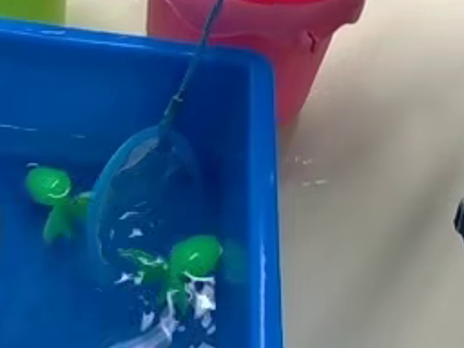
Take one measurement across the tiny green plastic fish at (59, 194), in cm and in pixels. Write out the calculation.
Actual size ≈ 3.0 cm
Edges: (50, 167), (73, 234)
Apparent size = √((73 - 50)² + (234 - 167)²) = 71 px
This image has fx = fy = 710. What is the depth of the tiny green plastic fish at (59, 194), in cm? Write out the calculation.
Depth = focal length × actual size / apparent size = 710 × 3.0 / 71 = 30.0 cm
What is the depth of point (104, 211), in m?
0.282
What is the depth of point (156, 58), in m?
0.289
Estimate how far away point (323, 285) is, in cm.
31.9
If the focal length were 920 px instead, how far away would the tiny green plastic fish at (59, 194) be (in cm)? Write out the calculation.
Depth = focal length × actual size / apparent size = 920 × 3.0 / 71 = 38.9 cm
